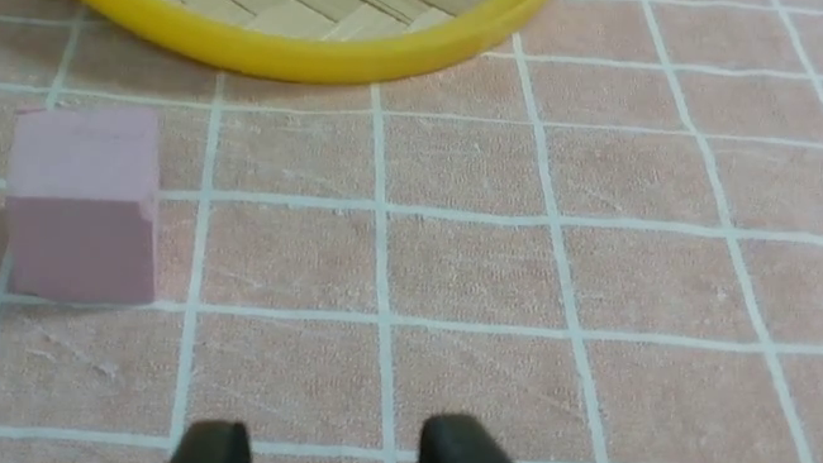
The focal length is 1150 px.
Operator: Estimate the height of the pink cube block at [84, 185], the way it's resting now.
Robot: 3.5 cm
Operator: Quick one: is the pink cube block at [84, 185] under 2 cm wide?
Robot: no
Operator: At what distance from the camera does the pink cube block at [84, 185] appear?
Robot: 26.2 cm
